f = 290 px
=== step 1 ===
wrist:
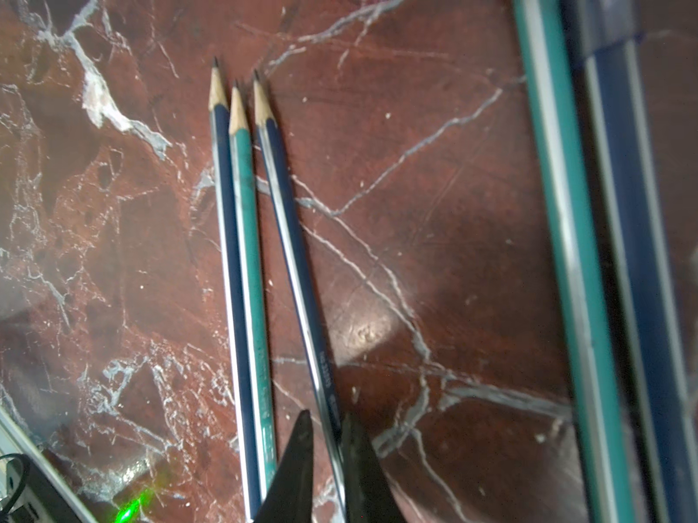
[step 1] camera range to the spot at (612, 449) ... 7.2 cm
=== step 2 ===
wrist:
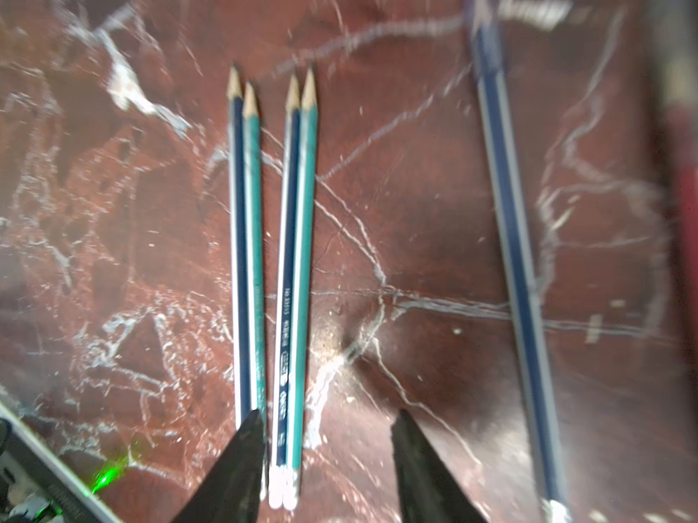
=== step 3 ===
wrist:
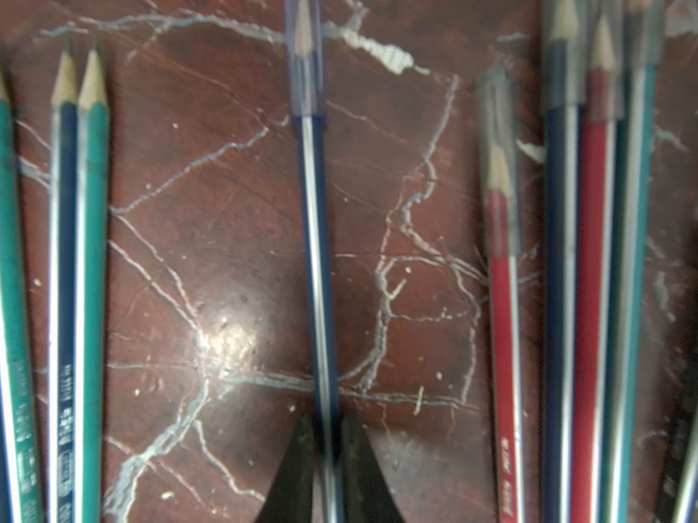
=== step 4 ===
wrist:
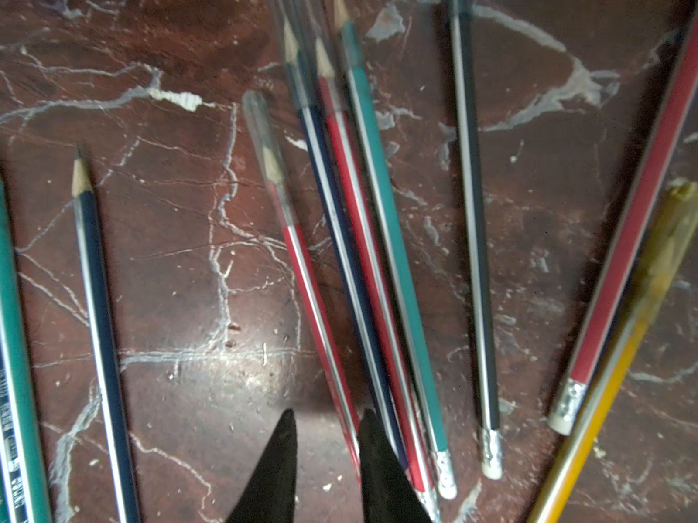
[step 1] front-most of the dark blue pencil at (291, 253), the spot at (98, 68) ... the dark blue pencil at (291, 253)
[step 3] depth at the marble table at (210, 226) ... 8.7 cm
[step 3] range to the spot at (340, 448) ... 9.6 cm
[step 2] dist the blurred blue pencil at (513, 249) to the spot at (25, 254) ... 30.7 cm
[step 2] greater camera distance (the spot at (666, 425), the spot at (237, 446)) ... the spot at (666, 425)
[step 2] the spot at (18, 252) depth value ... 20.0 cm
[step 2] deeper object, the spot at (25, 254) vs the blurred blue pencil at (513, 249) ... the spot at (25, 254)
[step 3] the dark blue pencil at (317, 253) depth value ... 8.7 cm
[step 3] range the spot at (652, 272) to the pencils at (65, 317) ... 18.0 cm
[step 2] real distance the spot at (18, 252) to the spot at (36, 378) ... 8.9 cm
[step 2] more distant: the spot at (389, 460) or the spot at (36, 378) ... the spot at (36, 378)
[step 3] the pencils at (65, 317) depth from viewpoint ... 8.3 cm
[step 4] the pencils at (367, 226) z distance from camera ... 10.7 cm
